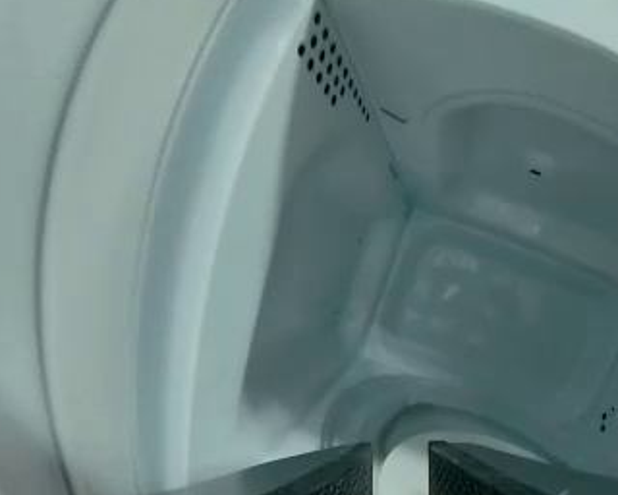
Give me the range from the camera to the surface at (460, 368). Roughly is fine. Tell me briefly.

27cm, roughly.

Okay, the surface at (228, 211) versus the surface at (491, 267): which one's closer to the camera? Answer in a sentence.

The surface at (228, 211) is in front.

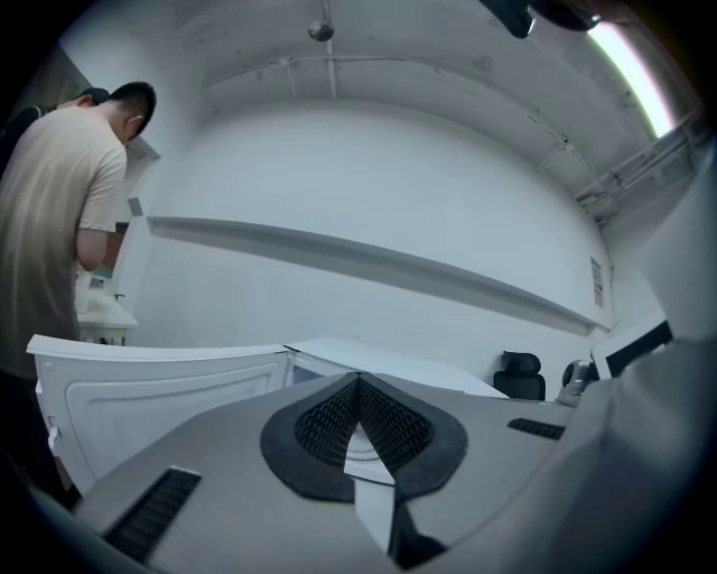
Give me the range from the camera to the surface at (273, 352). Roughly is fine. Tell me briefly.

26cm, roughly.

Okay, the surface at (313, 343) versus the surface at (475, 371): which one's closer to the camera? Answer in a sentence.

The surface at (313, 343) is in front.

